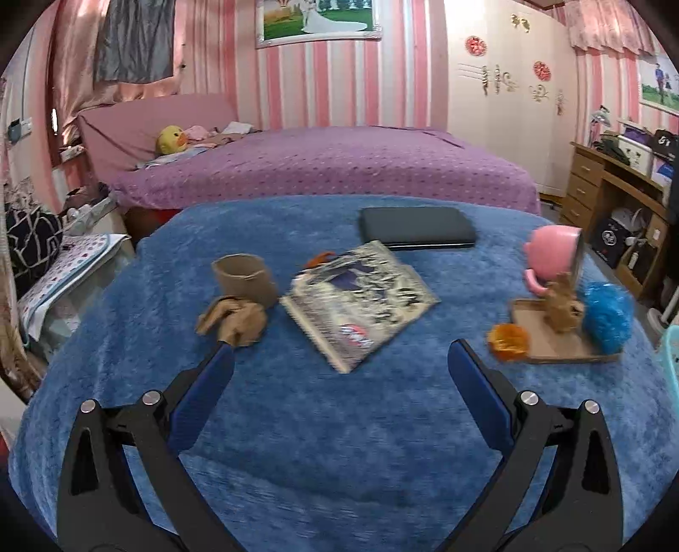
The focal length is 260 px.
The real-world distance between the crumpled brown paper located at x=234, y=323 and the orange peel located at x=508, y=342 is approximately 213 mm.
The real-world distance between the cardboard roll located at x=246, y=278 and the snack wrapper located at x=361, y=302 is approximately 95 mm.
The real-world distance between the blue blanket located at x=340, y=446 and pixel x=407, y=229 is approximately 259 mm.
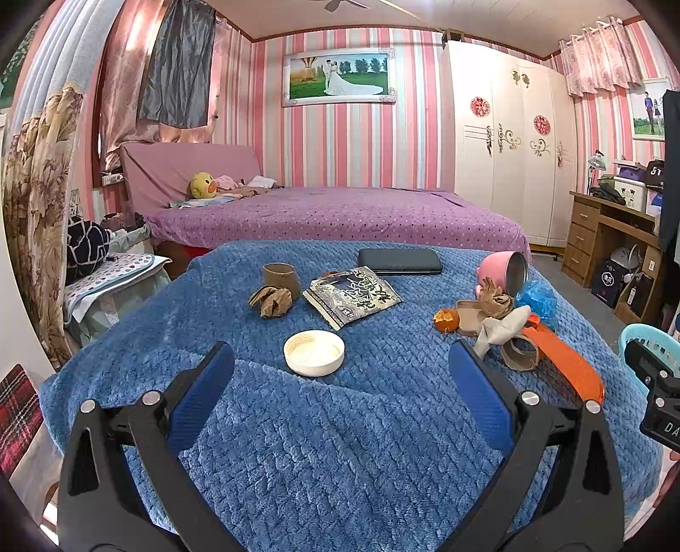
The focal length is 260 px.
The real-world distance between the crumpled brown paper located at x=272, y=300 and the dark snack bag located at x=352, y=296 is approximately 110 mm.
The real-world distance between the big blue blanket located at x=340, y=446 and pixel x=450, y=226 is approximately 1039 mm.
The real-world distance between the orange peel located at x=446, y=319 and the brown paper tube located at x=279, y=278 is approximately 219 mm.
